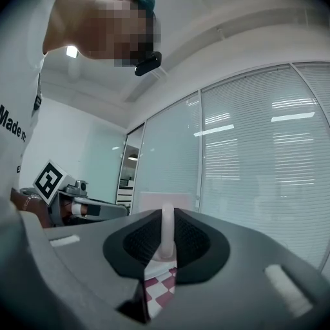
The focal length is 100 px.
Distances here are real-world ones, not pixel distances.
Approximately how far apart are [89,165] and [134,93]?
92.02 inches

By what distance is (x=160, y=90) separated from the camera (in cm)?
174.5

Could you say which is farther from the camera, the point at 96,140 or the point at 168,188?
the point at 96,140

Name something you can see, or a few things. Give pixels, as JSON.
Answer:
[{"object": "cup", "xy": [166, 225]}]

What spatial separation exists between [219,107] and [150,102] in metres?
1.647

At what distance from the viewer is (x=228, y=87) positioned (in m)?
0.745

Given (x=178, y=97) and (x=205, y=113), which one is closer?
(x=205, y=113)

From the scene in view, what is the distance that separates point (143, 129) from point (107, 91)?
1930mm

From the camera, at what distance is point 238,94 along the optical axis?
665 mm

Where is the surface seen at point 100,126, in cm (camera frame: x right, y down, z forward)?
(-163.4, -94.9, 211.6)

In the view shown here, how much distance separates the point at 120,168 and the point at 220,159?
2.379 m

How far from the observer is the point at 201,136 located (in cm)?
87.6

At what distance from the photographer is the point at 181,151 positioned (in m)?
1.030

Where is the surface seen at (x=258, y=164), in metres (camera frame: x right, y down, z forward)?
(0.643, 0.001, 0.503)

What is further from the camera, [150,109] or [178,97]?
[150,109]

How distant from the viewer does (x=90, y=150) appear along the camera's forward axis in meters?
1.972

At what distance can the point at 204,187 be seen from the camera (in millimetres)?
763

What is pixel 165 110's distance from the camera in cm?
144.8
